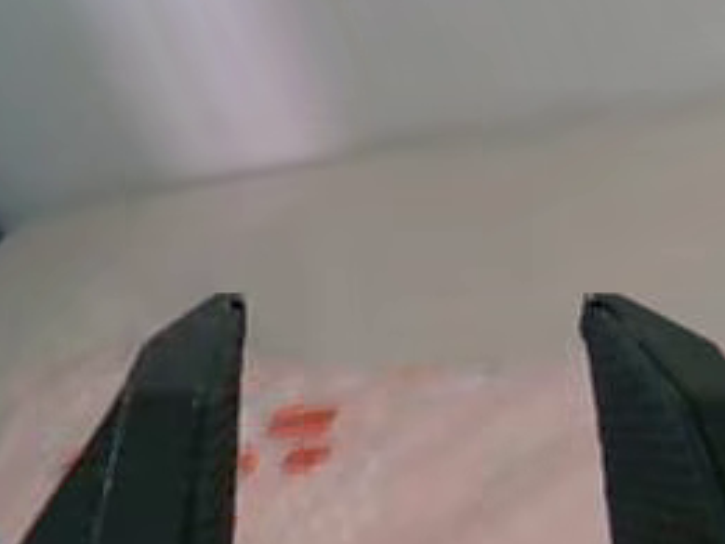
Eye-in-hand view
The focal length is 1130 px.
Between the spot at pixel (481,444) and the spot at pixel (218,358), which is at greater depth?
spot at pixel (481,444)
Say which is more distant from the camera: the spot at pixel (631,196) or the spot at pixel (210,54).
spot at pixel (210,54)
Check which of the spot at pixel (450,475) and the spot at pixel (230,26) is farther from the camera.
spot at pixel (230,26)
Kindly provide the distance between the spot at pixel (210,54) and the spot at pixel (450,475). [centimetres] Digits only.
75.5
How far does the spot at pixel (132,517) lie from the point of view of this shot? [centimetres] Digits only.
7.8
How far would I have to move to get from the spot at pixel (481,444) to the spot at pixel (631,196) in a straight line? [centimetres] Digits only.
44.2
